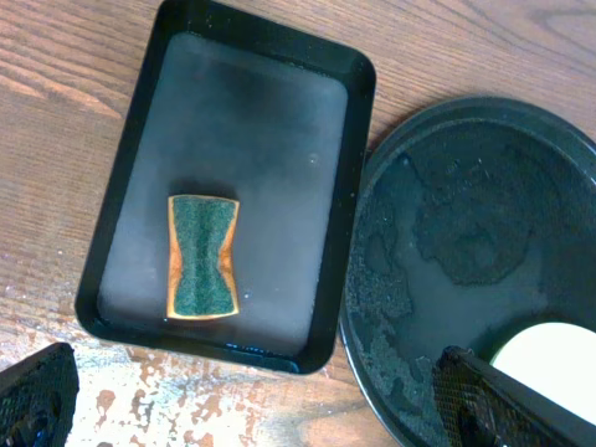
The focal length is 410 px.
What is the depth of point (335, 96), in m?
0.377
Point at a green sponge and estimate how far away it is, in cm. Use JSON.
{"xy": [201, 255], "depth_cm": 30.2}
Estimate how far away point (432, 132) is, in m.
0.388
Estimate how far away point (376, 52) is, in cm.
39.5
